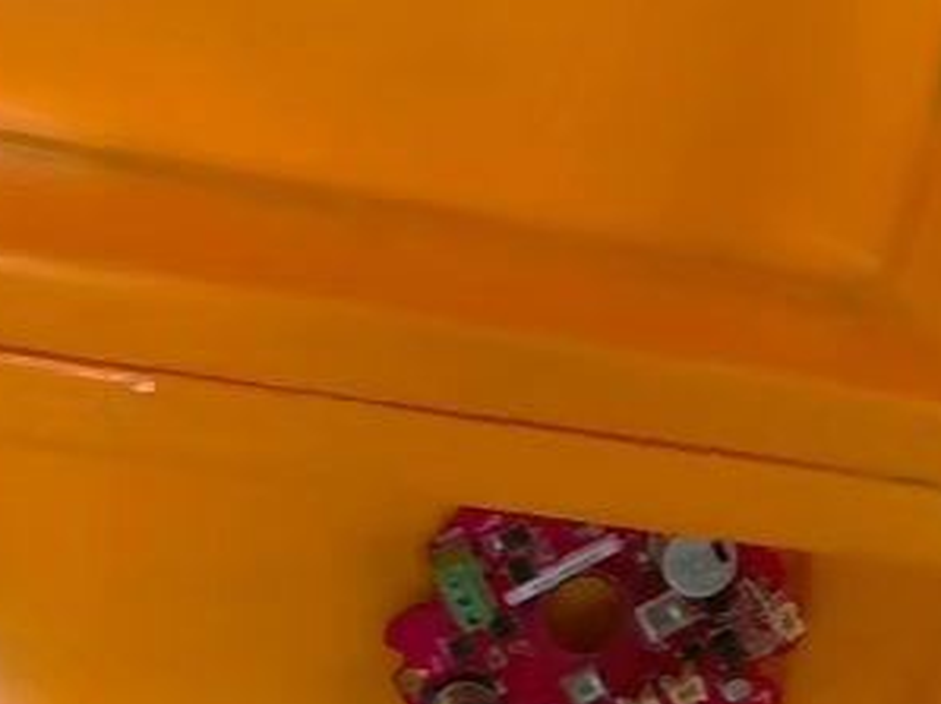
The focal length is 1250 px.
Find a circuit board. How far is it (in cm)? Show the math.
Pixel: (595, 667)
Endpoints: (392, 652), (777, 703)
Apparent size = sqrt((777 - 392)^2 + (703 - 652)^2) = 388 px
Actual size ≈ 9.2 cm
Depth = focal length * actual size / apparent size = 1250 * 9.2 / 388 = 29.6 cm
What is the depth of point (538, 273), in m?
0.23
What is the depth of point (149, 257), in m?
0.20
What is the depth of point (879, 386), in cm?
21.2
